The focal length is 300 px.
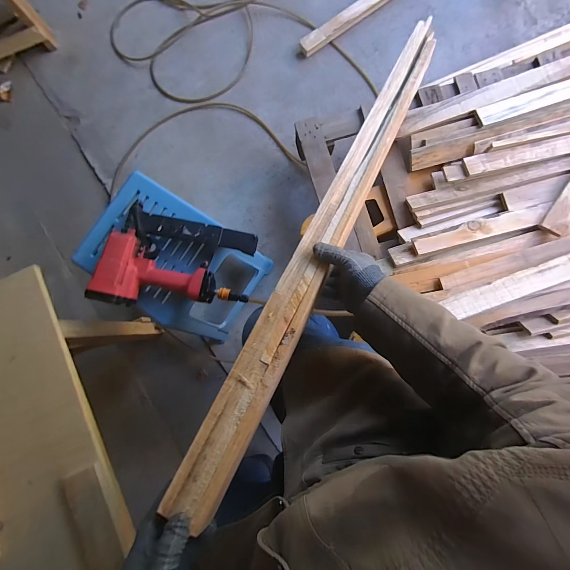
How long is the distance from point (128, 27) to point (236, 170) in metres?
0.856

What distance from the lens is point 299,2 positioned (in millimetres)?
1228

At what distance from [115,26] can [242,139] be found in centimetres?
81.0

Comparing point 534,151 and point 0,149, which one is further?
point 0,149

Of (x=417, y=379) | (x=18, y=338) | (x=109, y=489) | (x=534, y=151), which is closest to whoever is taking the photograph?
(x=417, y=379)

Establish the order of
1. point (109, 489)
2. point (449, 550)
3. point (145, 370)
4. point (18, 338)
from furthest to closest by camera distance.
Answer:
point (145, 370), point (18, 338), point (109, 489), point (449, 550)

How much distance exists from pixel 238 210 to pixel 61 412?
2.779 ft

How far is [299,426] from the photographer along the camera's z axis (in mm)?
491

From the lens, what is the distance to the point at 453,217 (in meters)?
0.919

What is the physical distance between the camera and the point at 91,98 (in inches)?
52.45

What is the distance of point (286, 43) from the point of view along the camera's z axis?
1.240 meters

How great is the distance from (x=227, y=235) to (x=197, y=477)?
0.457 metres

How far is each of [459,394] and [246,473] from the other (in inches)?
31.72

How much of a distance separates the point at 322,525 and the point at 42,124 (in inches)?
71.26

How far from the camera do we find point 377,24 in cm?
121.3

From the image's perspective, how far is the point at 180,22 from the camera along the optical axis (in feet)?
4.216

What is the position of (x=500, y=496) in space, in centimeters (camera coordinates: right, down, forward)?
(13.2, 13.0, 18.5)

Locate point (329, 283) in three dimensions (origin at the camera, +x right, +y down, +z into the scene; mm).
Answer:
(79, -2, 531)

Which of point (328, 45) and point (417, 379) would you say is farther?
point (328, 45)

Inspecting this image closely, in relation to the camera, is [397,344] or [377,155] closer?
[397,344]

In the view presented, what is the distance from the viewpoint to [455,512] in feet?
0.653

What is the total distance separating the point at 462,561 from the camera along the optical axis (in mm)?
182

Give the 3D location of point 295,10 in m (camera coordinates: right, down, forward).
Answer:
(0.045, -1.118, 1.227)
